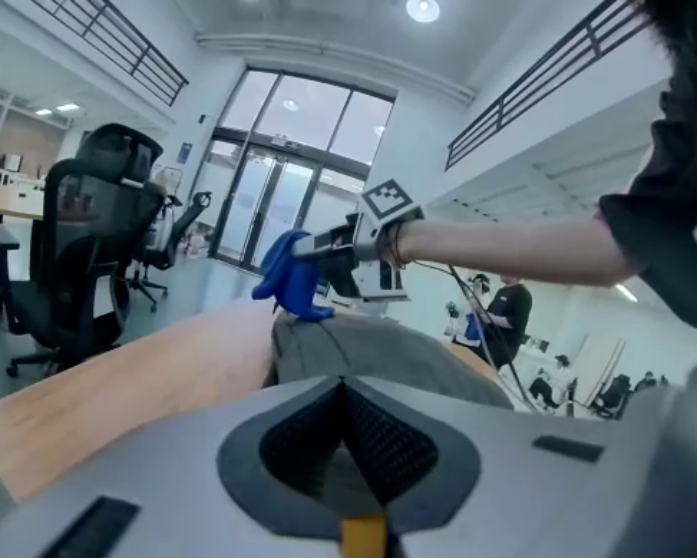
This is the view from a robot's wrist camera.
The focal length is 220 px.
Operator: depth of pixel [200, 342]
Answer in feet. Tell me briefly.
Robot: The camera is separated from pixel [200, 342] by 1.1 feet.
Operator: Depth reading at pixel [380, 195]? Answer in feet. Tell me briefly.
Robot: From the viewpoint of this photo, pixel [380, 195] is 0.9 feet away.
Operator: What's the distance between pixel [288, 119] and pixel [380, 195]? Answer in feet. Tell me briefly.
Robot: Taking depth into account, pixel [288, 119] and pixel [380, 195] are 16.4 feet apart.
Operator: How far away does pixel [276, 99] sit from the point where this was shot? Answer in feet. Tell me briefly.
Robot: From the lens, pixel [276, 99] is about 12.4 feet away.
